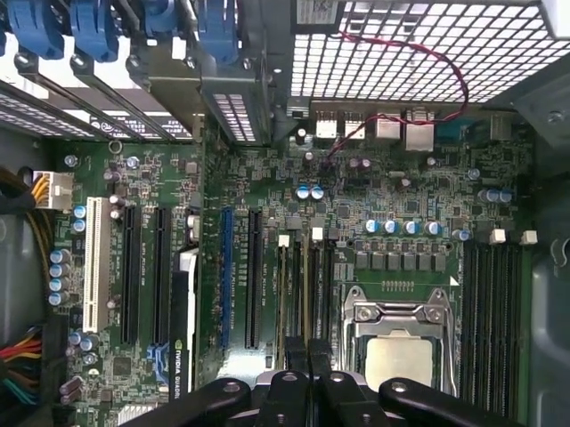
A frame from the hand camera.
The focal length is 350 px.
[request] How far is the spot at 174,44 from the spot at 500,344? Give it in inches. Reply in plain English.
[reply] The spot at 500,344 lies at a distance from the spot at 174,44 of about 10.1 in.
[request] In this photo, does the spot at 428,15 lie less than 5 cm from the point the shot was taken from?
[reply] no
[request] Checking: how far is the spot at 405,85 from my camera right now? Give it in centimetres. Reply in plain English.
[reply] Looking through the camera, the spot at 405,85 is about 17.9 cm away.
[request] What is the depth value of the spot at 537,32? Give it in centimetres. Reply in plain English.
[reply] The spot at 537,32 lies at roughly 12.6 cm from the camera.
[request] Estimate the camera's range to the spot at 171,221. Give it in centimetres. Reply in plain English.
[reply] In camera coordinates, the spot at 171,221 has a depth of 23.4 cm.
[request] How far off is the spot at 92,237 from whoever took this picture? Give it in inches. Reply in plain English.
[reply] The camera sees the spot at 92,237 at a depth of 8.7 in.
